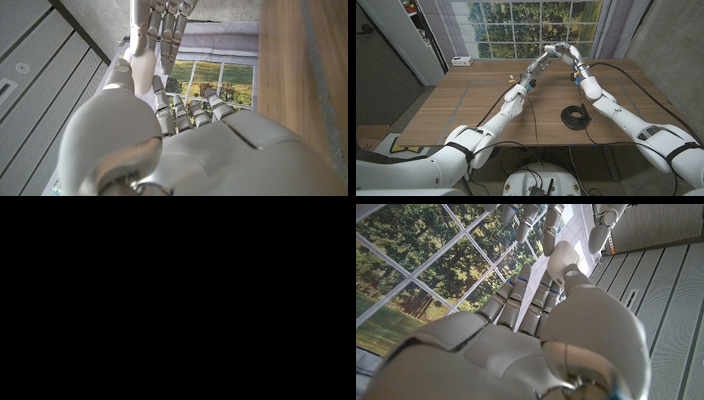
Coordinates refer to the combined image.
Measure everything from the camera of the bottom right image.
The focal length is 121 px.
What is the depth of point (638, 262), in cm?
165.8
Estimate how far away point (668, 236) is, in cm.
149.4
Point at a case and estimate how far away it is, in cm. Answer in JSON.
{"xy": [561, 257], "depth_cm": 13.5}
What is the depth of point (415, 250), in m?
0.330
